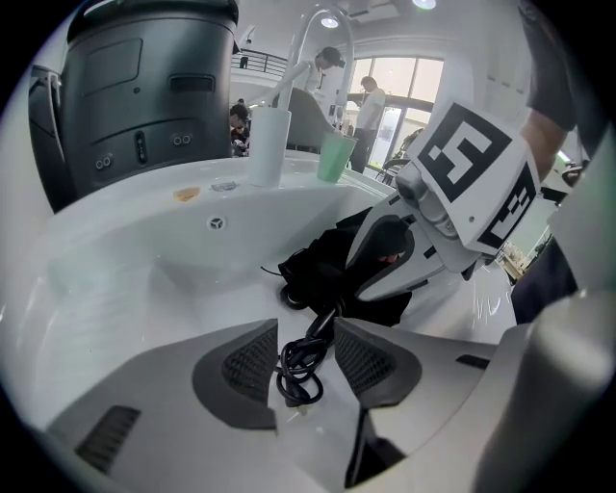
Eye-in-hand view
camera to the white faucet @ 268,144 distance pls
[A] 4.0 in
[B] 2.3 in
[C] 6.7 in
=> [C]
I want to know how far the green cup @ 335,157 is from the camera.
[A] 2.2 in
[B] 6.1 in
[C] 3.7 in
[D] 10.0 in
=> [D]
Looking from the camera, how much further away is the point at 215,236 than the point at 300,376?
[A] 0.9 in
[B] 1.4 in
[C] 0.6 in
[D] 2.1 in
=> [B]
Who's farther from the camera here, the point at 214,202 or the point at 332,161?
[A] the point at 332,161
[B] the point at 214,202
=> [A]
Depth-wise, the point at 171,272 or the point at 266,273: which comes first?
[A] the point at 266,273
[B] the point at 171,272
=> [B]
